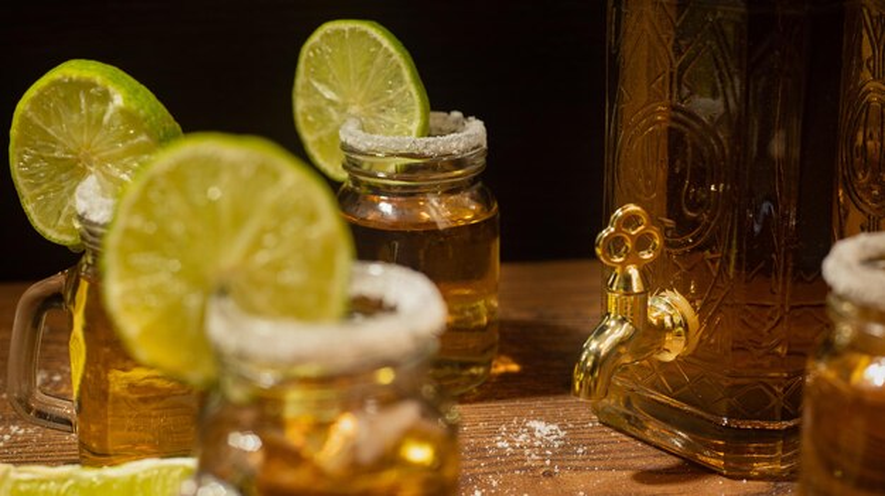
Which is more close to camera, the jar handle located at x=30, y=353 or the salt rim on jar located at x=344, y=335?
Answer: Closer: the salt rim on jar
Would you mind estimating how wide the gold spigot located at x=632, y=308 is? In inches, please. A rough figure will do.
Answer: The gold spigot located at x=632, y=308: about 1 inch.
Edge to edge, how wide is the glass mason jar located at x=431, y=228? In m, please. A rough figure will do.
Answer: Something like 0.04 metres.
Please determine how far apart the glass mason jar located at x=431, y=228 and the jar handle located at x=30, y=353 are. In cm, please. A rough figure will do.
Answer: approx 12 centimetres
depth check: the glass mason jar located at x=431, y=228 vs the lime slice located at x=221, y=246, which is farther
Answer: The glass mason jar is further away.
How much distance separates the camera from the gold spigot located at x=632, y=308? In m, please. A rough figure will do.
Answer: Maybe 0.57 metres.
